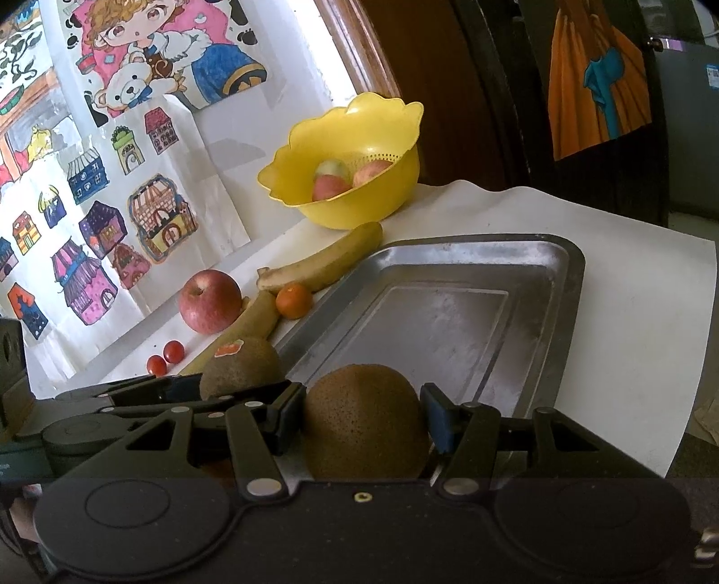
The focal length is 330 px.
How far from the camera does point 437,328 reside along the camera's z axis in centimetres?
22.5

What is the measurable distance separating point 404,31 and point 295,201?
11.85 inches

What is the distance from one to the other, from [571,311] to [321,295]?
221 millimetres

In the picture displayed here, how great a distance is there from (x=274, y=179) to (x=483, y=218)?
272 millimetres

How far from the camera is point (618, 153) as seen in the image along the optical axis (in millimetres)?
640

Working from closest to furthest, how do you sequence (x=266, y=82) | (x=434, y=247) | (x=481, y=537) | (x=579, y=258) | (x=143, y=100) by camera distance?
1. (x=481, y=537)
2. (x=579, y=258)
3. (x=434, y=247)
4. (x=143, y=100)
5. (x=266, y=82)

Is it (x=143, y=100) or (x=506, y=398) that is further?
(x=143, y=100)

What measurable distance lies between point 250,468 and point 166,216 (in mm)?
426

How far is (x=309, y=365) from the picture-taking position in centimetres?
24.8

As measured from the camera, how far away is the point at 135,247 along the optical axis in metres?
0.358

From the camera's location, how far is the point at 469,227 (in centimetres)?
31.4

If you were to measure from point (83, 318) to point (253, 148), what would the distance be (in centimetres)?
33.9

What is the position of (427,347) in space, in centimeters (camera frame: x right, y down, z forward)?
(4.2, 2.4, 21.5)

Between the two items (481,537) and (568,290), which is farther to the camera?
(568,290)

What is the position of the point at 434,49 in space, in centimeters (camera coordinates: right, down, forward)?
(10.9, -39.9, 38.9)

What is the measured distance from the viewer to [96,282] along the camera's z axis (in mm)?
336

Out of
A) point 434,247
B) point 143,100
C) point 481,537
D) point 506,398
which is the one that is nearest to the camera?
point 481,537

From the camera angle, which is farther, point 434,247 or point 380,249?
point 380,249

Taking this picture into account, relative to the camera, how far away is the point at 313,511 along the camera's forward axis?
0.163ft

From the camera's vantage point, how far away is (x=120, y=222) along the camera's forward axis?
0.339m

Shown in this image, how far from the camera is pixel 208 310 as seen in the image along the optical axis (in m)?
0.316

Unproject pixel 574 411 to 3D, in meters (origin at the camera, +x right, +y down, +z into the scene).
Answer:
(0.107, 0.051, 0.141)

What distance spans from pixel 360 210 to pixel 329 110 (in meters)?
0.245
